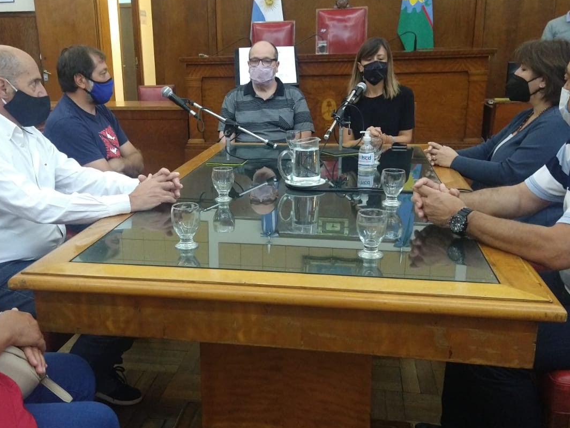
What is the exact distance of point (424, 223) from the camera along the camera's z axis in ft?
4.94

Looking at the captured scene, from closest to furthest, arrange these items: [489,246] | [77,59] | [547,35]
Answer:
[489,246], [77,59], [547,35]

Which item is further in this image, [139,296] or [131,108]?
[131,108]

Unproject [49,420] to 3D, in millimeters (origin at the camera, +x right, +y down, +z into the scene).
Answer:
(-445, 391, 1090)

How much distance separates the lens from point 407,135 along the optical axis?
3.10 m

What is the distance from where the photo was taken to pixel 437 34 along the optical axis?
6.36 meters

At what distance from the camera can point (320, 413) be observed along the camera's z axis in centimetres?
152

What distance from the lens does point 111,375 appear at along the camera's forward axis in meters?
1.96

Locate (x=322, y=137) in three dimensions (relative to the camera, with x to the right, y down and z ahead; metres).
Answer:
(0.26, -0.53, 4.14)

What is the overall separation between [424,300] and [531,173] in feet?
3.88

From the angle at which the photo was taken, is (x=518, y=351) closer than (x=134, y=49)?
Yes

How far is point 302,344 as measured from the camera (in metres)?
1.14

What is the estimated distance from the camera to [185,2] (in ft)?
21.1

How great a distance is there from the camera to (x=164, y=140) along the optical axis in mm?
4368

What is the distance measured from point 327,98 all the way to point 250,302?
322 cm

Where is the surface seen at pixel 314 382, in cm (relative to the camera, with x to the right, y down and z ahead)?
(7, 42, 149)

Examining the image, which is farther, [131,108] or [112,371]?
[131,108]

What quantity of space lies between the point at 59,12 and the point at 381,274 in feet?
20.3

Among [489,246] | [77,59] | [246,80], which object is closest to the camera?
[489,246]

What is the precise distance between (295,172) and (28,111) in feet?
2.78

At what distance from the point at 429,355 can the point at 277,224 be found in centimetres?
51

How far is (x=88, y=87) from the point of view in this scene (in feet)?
8.26

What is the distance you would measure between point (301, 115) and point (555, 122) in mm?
1482
